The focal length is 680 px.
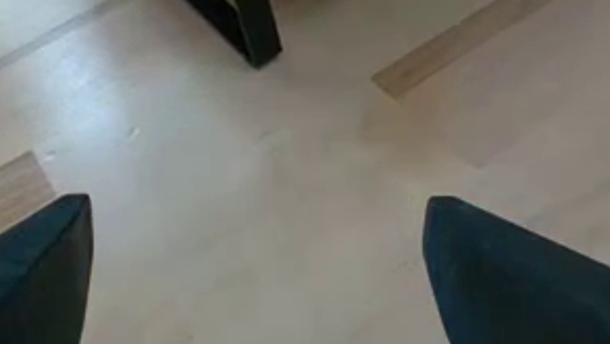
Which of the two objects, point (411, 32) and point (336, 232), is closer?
point (336, 232)

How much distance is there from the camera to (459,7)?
0.721ft

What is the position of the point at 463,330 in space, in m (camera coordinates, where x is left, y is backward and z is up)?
(-0.021, -0.100, -0.022)

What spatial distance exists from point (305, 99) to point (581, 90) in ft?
0.247

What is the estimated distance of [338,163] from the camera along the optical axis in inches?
7.38

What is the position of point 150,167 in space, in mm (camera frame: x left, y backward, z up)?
(45, -191, 1)

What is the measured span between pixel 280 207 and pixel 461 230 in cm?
8.7

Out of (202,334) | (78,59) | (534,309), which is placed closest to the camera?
(534,309)

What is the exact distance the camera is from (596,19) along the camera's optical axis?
21.1cm

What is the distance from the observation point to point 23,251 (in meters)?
0.080

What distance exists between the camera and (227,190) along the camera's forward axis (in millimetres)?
185

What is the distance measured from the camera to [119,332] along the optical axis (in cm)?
16.2

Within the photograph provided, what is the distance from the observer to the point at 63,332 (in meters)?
0.089

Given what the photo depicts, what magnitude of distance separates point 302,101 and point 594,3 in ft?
0.309

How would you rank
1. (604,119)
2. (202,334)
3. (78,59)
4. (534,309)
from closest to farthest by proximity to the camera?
(534,309)
(202,334)
(604,119)
(78,59)

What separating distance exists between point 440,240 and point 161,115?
119 millimetres

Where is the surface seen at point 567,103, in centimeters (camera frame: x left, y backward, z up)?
(-7.0, -19.4, 1.9)

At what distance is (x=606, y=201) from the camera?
175mm

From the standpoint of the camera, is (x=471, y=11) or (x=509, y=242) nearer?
(x=509, y=242)

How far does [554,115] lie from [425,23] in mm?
49

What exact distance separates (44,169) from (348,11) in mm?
110

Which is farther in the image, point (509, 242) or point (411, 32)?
point (411, 32)

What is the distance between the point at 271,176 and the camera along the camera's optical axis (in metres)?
0.187
